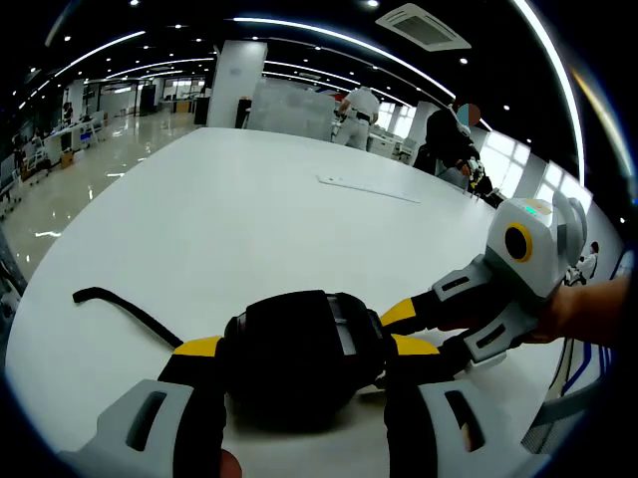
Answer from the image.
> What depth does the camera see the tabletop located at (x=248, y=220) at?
about 10.9 in
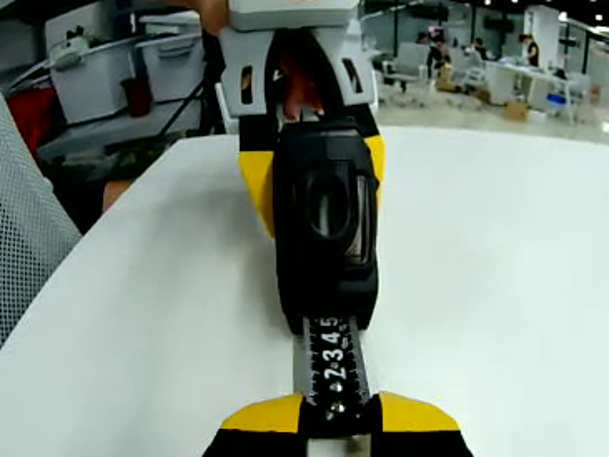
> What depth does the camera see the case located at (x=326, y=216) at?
about 5.9 in
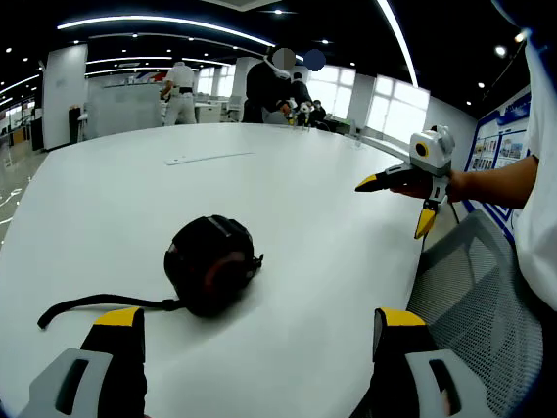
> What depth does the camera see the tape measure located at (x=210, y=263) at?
about 5.9 in
